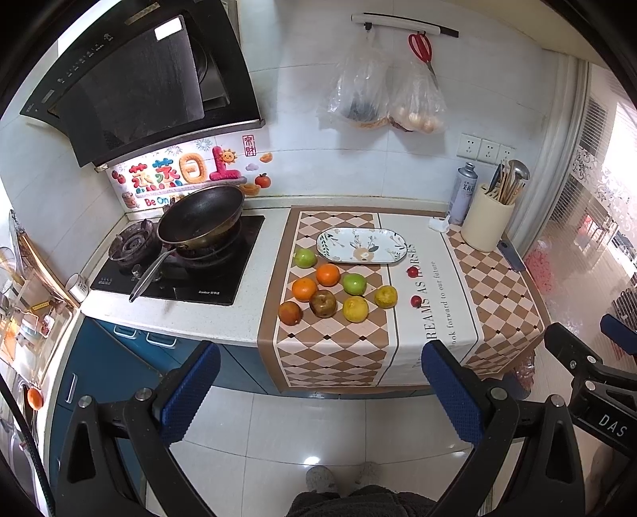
Q: For reaching the black wok, does the brown apple located at (323, 304) go up or down in the picture?
A: up
Q: For grasp planning: is the width of the brown apple located at (323, 304) less than 4 centimetres? (Y/N)
A: N.
Q: Compared to the black wok, does the empty oval floral plate located at (361, 245) lie to the left or the right in this wrist-camera image?
A: right
